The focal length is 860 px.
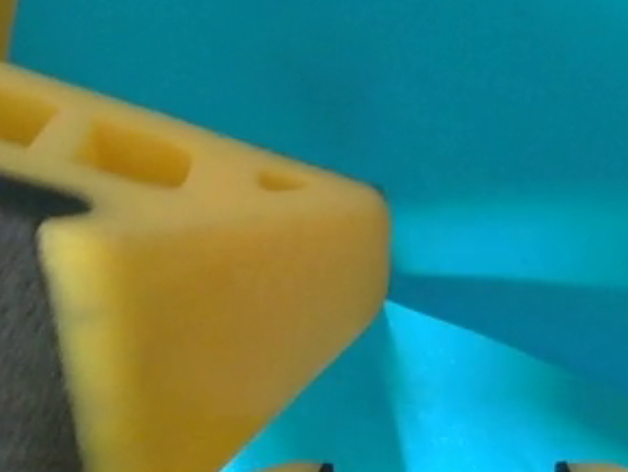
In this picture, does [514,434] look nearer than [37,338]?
No

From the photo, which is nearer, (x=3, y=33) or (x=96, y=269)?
(x=96, y=269)

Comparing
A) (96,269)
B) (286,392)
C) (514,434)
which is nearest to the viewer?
(96,269)

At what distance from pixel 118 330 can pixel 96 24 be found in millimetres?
64

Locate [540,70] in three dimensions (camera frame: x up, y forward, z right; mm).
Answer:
(21, 103, 28)

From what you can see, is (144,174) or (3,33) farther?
(3,33)

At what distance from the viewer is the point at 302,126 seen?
116 millimetres

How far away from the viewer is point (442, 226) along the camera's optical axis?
111 millimetres

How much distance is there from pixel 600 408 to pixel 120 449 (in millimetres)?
60

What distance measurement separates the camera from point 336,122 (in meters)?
0.114

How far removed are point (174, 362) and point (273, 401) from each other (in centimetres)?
1.6

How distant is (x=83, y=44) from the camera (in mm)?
122

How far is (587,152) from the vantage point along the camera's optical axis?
10.3cm

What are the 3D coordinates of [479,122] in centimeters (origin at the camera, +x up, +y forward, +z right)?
(1.5, 10.7, 2.1)

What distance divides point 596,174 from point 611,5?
0.82 inches

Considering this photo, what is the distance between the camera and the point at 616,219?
10.3cm

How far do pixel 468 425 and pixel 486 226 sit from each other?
2.7cm

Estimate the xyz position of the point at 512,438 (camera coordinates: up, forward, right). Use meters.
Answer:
(-0.027, 0.111, 0.026)

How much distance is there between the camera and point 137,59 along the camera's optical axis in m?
0.120

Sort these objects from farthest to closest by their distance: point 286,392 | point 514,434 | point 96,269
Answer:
point 514,434 > point 286,392 > point 96,269

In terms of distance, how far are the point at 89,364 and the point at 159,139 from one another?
2.4 centimetres

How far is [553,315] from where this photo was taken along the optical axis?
107 millimetres

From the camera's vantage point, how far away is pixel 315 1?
4.44 inches
